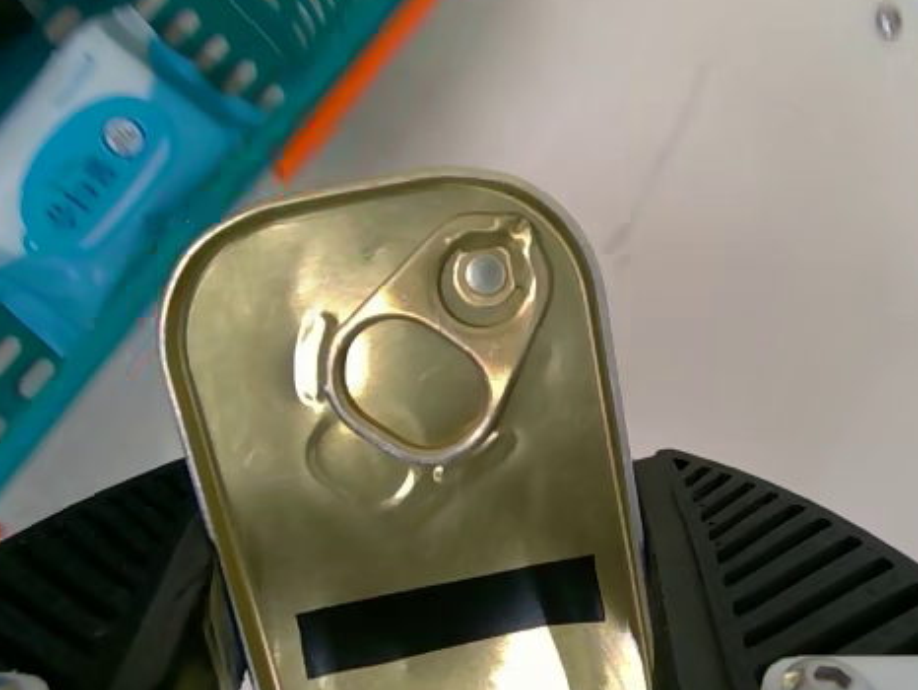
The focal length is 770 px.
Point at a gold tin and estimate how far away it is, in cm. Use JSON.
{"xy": [426, 511], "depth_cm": 10.2}
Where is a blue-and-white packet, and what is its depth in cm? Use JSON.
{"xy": [89, 174], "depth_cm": 33.3}
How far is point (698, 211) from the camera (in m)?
0.336
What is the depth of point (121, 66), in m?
0.338
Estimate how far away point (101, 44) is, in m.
0.336
